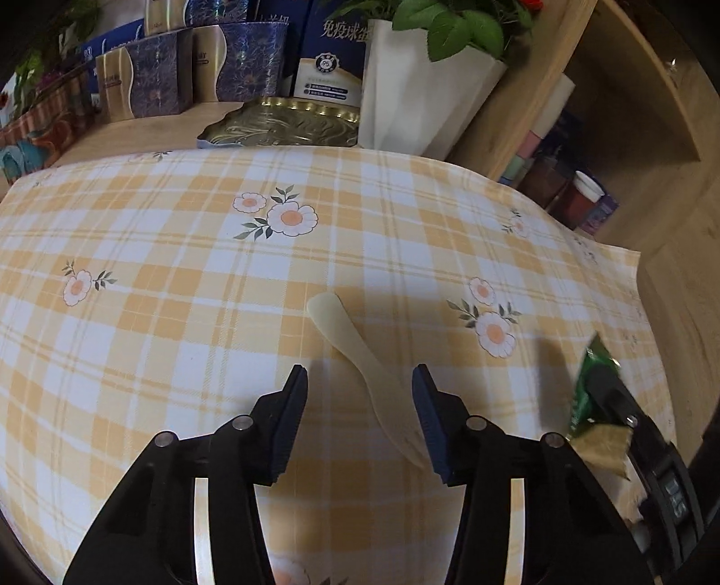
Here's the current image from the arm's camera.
Need depth of the spot at pixel (443, 413) from the camera. 8 cm
What's the difference between how far the spot at pixel (450, 218) is and how far the spot at pixel (564, 371) is from the camera? 7 cm
Estimate the true distance between the spot at pixel (450, 218) and the spot at pixel (401, 348). 16 cm
What distance is the spot at pixel (391, 134) from the camera at? 29 cm
